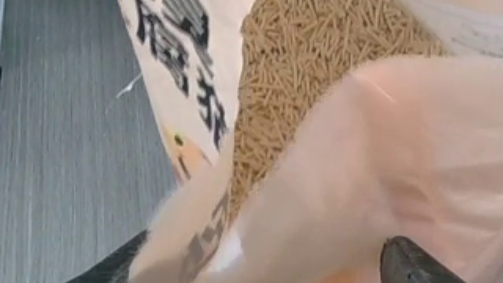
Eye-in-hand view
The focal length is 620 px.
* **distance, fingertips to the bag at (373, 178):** 3.2cm
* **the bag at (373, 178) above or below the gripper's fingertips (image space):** above
